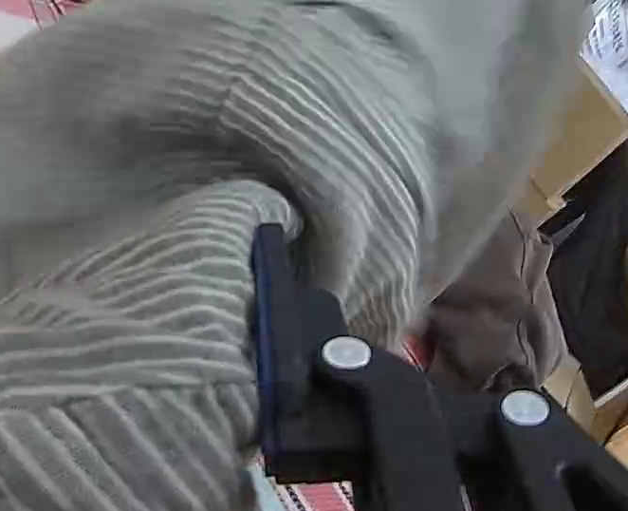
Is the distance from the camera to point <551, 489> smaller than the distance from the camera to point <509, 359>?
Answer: Yes
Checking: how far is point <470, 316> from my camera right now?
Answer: 0.610 meters
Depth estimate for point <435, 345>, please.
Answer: 0.632 meters
